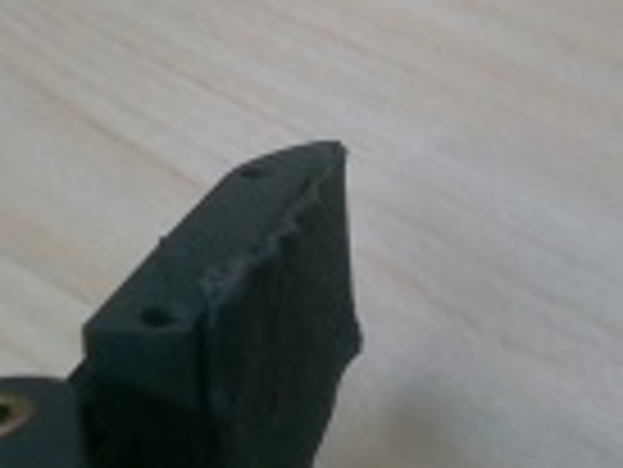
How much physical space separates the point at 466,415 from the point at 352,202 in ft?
0.11

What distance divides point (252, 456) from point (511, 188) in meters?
0.06

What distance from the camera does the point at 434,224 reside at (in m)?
0.12

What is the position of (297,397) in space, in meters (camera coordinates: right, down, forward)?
(-0.001, 0.013, 0.084)

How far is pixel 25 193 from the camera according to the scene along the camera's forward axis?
147mm

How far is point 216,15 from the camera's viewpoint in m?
0.15

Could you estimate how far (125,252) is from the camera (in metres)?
0.14

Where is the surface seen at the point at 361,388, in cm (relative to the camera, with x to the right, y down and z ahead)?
(0.6, 1.7, 11.6)

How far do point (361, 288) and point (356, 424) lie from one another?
0.055ft

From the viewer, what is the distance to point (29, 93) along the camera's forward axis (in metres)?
0.16

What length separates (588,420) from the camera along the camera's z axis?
0.10 m

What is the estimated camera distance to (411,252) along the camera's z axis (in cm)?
12.2

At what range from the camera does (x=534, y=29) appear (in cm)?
13.3

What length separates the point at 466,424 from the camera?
0.11 meters

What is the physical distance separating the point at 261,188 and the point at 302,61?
0.188ft

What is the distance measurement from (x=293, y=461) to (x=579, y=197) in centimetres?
5.4

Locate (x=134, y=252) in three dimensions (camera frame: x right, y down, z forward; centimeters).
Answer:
(-2.1, 0.2, 13.6)

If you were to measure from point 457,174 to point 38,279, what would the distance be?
0.06 metres
